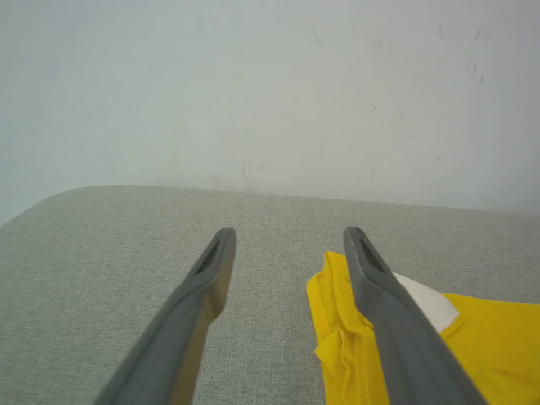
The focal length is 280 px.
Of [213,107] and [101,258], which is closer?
[101,258]

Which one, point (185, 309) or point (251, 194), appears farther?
point (251, 194)

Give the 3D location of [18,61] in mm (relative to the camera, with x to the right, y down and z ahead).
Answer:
(-468, -264, 545)

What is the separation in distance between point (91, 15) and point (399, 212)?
0.61m

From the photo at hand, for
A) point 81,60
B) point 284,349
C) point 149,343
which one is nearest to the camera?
point 149,343

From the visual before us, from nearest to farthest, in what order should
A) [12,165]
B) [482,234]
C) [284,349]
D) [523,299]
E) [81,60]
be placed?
[284,349] < [523,299] < [482,234] < [81,60] < [12,165]

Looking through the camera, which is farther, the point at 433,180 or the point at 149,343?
the point at 433,180

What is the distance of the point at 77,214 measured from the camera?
382mm

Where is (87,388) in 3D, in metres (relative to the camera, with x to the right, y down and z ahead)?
(-0.119, 0.121, 0.180)

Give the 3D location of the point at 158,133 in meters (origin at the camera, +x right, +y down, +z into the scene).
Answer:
(-0.222, -0.138, 0.582)

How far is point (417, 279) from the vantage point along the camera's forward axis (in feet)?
0.85

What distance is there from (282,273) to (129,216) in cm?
22.5

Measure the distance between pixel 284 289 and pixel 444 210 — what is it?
0.32 meters

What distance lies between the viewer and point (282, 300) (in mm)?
239

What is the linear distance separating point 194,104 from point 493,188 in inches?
25.51

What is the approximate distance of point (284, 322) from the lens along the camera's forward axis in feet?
0.72

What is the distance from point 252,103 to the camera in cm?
53.3

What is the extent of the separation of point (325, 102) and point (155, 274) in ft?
1.36

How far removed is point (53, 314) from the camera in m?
0.23

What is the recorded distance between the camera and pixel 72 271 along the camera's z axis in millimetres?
280

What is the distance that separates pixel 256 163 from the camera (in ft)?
1.92

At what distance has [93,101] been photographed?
56.6 cm

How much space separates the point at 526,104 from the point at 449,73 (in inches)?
6.78
